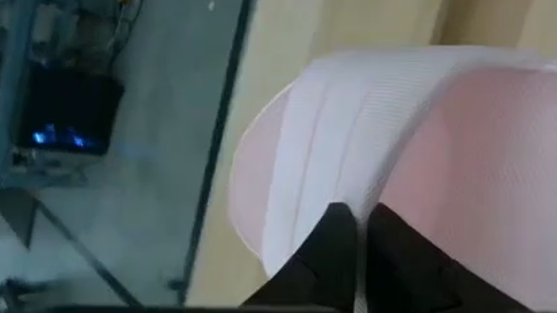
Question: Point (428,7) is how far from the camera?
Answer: Around 0.29 m

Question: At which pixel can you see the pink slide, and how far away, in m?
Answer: (515,173), 0.13 m

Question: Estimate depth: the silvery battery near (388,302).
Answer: Not found

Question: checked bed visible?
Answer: No

